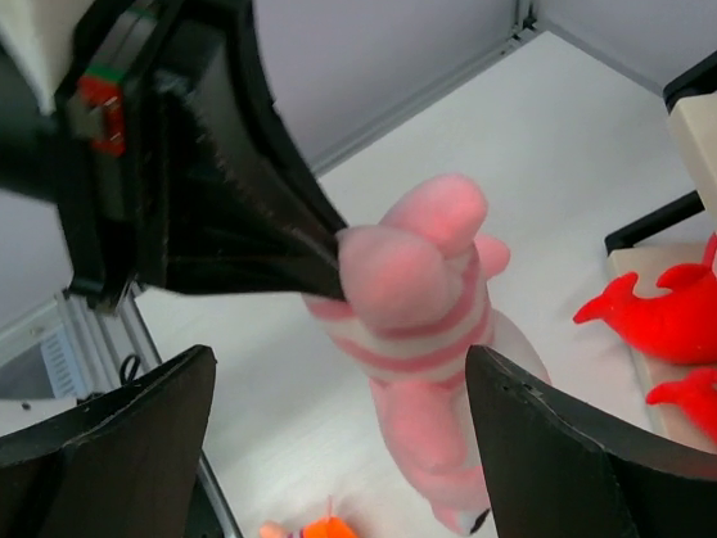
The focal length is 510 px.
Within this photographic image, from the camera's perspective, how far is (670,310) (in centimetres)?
43.5

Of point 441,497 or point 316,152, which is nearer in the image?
point 441,497

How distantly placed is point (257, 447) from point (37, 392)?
306 millimetres

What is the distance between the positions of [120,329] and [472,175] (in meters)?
0.488

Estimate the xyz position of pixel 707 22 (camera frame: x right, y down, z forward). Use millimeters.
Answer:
(389, -275, 570)

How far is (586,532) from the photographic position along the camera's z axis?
0.073 meters

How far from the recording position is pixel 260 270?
0.190 meters

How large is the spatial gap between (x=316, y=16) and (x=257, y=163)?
1.778 ft

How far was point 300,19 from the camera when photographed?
0.608m

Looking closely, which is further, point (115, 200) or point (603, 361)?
point (603, 361)

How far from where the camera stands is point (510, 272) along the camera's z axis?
56.6 centimetres

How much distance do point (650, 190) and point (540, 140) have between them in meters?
0.145

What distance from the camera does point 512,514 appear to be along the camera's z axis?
10.6 cm

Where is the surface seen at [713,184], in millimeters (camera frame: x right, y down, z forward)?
(224, -54, 319)

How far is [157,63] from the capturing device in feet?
0.363

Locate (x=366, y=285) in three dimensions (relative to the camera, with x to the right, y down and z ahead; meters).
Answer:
(0.003, 0.006, 0.168)

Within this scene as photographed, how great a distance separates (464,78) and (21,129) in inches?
27.68

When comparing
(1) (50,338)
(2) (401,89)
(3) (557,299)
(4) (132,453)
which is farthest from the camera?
(2) (401,89)

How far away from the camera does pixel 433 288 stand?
167 mm

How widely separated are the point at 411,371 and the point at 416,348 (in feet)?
0.043

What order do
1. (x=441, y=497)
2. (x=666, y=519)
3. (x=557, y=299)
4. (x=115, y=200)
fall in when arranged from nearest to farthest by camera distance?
(x=666, y=519) < (x=115, y=200) < (x=441, y=497) < (x=557, y=299)

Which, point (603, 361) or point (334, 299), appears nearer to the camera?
point (334, 299)

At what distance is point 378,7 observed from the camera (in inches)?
25.75
